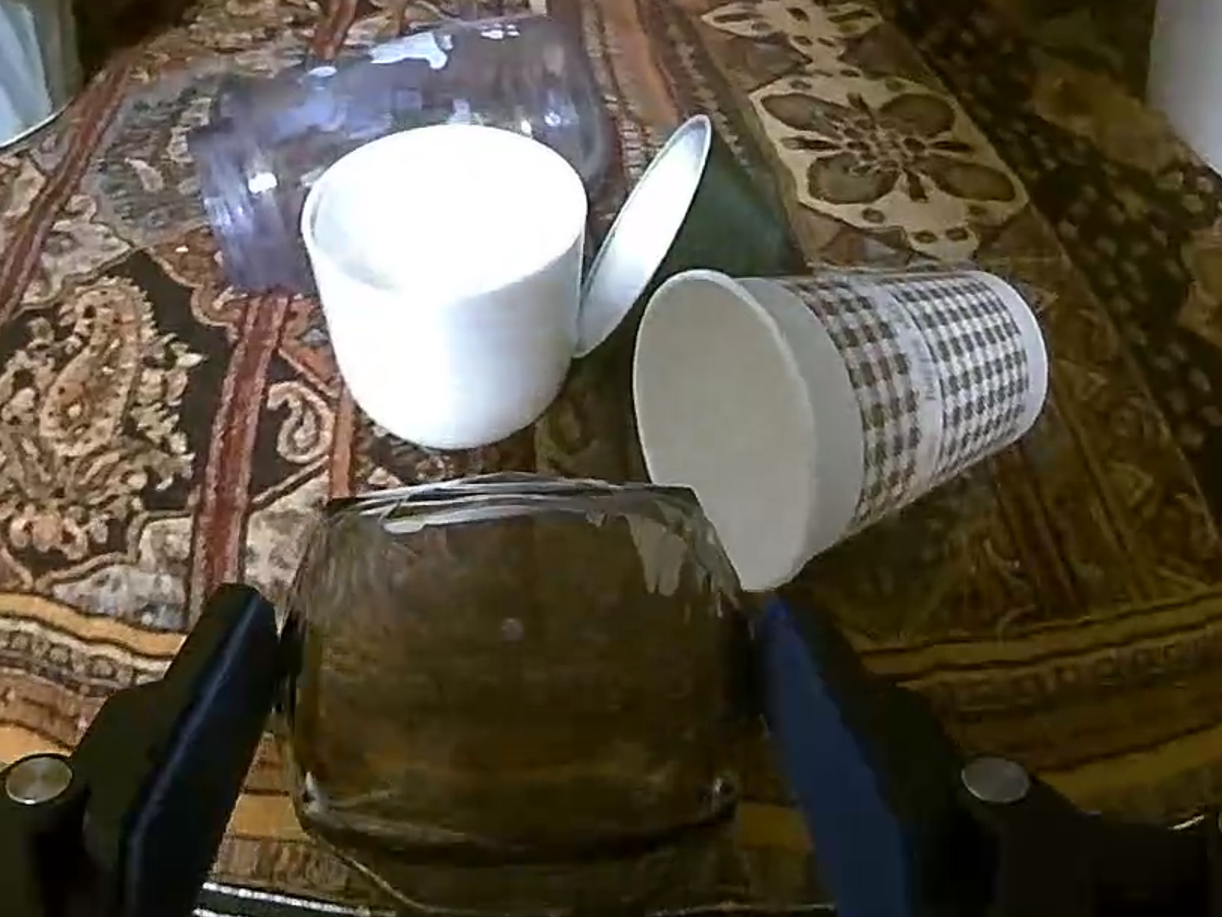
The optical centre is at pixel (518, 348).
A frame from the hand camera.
<question>Relative to the camera, where is the plain white cup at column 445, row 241? Axes are x right, y down, z forward; units are metres.</question>
<answer>(-0.017, -0.028, 0.216)</answer>
